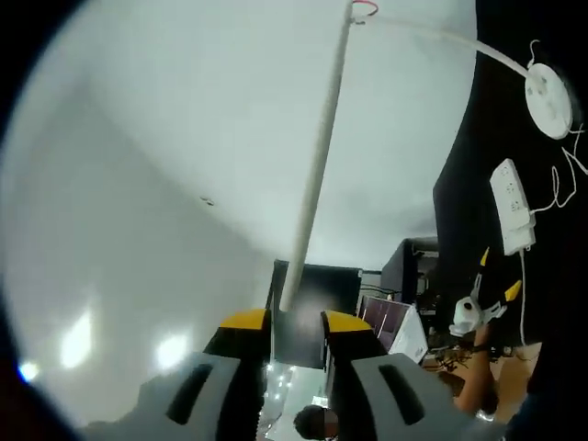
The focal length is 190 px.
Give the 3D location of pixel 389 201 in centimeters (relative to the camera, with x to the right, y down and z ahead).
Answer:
(52.3, -11.9, 100.1)

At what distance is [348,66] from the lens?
0.40 meters

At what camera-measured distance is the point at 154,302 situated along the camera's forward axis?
4.421 ft

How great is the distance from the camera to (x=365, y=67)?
1.286 ft

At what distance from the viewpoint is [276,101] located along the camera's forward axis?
22.78 inches

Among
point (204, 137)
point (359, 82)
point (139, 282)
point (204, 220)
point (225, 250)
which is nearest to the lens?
point (359, 82)

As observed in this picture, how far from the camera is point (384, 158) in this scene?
723 millimetres

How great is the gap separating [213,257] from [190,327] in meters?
0.87

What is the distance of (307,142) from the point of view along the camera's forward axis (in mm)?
749

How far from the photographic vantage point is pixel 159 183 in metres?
1.37

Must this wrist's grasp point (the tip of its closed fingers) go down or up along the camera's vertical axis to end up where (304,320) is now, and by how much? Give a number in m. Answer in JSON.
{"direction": "down", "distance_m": 0.395}

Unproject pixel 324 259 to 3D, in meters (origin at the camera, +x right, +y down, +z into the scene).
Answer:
(0.392, 0.492, 2.575)

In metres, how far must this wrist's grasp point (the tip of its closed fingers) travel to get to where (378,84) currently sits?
0.60

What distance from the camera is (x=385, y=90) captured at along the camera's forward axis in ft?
1.45

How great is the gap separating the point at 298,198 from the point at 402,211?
653 mm

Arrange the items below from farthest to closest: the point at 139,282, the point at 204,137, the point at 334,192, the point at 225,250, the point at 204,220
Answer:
the point at 225,250 → the point at 204,220 → the point at 139,282 → the point at 334,192 → the point at 204,137

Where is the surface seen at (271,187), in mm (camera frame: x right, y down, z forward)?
(-143, -208, 1141)

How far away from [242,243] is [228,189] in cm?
138.5

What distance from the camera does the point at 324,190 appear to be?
1072 millimetres

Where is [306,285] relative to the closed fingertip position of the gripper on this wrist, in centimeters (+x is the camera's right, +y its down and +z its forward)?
(3.5, 21.0, 67.5)

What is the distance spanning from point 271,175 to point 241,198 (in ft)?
1.46

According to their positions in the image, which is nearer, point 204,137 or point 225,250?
point 204,137

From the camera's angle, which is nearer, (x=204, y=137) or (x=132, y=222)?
(x=204, y=137)

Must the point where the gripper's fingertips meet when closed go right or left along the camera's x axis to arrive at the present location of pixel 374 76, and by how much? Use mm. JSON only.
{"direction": "right", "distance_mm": 215}

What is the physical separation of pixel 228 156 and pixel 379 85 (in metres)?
0.78

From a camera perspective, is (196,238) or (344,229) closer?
(344,229)

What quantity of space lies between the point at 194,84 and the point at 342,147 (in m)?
0.64
